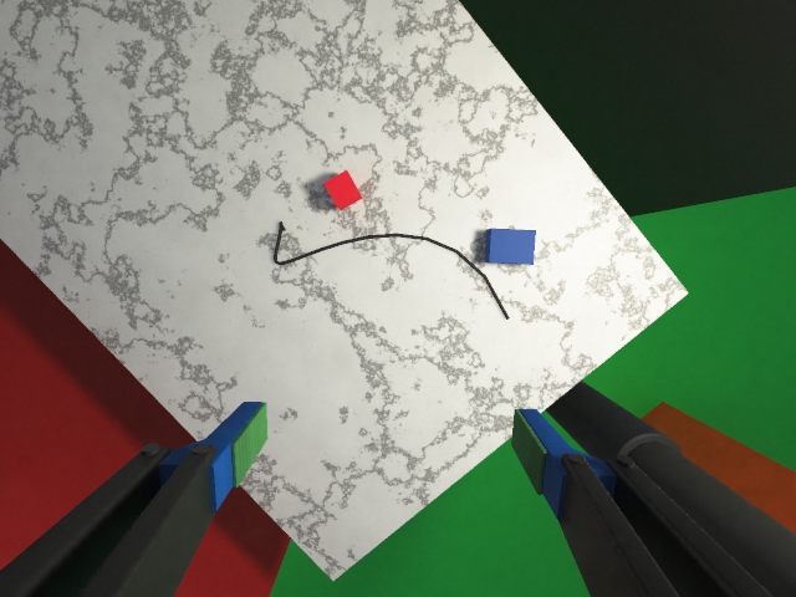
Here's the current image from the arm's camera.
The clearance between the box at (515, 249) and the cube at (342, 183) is 15.9 centimetres.
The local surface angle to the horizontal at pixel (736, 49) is 90 degrees.
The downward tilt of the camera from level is 84 degrees.
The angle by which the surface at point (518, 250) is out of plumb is 90 degrees.
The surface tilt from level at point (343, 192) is 1 degree.
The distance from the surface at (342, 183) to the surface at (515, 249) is 21.8 centimetres.
